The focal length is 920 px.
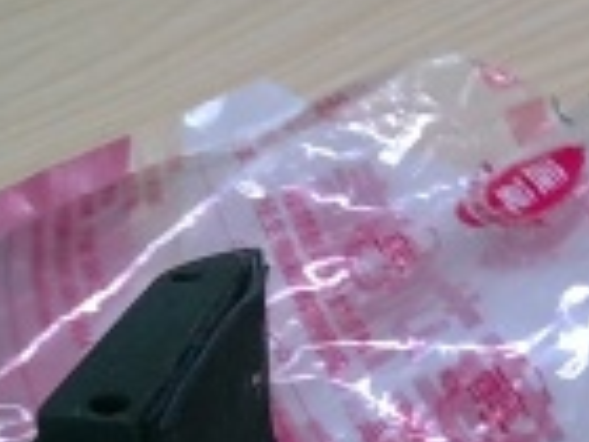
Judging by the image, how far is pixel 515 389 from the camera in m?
0.15

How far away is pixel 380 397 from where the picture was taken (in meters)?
0.16

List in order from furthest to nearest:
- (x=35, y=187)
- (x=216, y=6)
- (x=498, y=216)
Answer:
(x=216, y=6)
(x=35, y=187)
(x=498, y=216)

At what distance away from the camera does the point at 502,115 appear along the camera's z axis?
0.640 ft

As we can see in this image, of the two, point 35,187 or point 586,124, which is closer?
point 586,124

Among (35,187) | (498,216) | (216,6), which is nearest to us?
(498,216)

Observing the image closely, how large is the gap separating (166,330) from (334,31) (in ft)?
0.71

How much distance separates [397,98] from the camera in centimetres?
19.6

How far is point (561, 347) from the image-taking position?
0.512 ft

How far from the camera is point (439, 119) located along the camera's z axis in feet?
0.63

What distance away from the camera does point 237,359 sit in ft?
0.31

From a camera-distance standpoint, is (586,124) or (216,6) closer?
(586,124)

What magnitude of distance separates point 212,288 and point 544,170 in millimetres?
109

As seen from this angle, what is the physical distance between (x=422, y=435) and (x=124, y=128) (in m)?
0.15

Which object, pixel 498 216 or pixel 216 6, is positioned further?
pixel 216 6

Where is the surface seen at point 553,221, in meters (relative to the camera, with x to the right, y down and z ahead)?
(0.051, 0.000, 0.176)

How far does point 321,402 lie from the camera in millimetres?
166

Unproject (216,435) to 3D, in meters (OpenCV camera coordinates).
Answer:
(-0.007, 0.020, 0.086)

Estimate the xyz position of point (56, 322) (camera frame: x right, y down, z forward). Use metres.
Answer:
(-0.044, 0.020, 0.184)

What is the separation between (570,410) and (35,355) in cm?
9.9

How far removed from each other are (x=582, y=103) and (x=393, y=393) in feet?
0.27

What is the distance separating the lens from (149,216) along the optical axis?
0.19 metres
